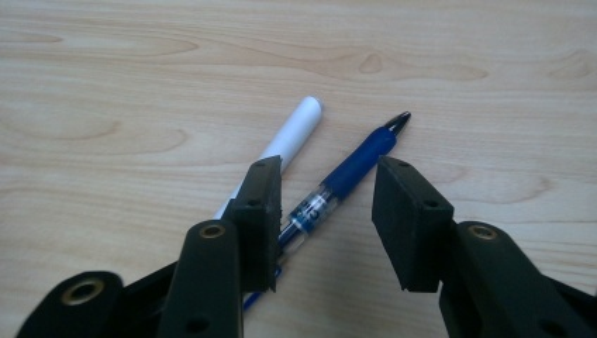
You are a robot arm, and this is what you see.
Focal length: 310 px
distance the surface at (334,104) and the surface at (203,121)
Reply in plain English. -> The estimated distance from the surface at (203,121) to the surface at (334,104) is 6.9 cm.
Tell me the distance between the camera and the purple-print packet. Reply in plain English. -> I can't find the purple-print packet in this picture.
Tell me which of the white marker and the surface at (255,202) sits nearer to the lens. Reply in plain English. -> In the comparison between the white marker and the surface at (255,202), the closer to the camera is the surface at (255,202).
